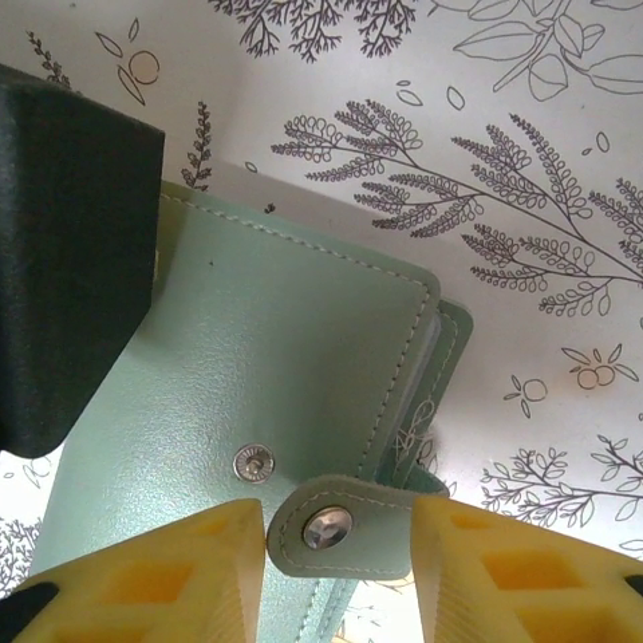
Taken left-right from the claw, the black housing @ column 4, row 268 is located 4.3 cm left.
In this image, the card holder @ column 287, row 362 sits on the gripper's left.
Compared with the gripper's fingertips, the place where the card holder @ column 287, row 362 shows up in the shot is higher.
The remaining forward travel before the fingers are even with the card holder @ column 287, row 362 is 2.6 cm.
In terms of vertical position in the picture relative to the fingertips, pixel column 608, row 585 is further down.
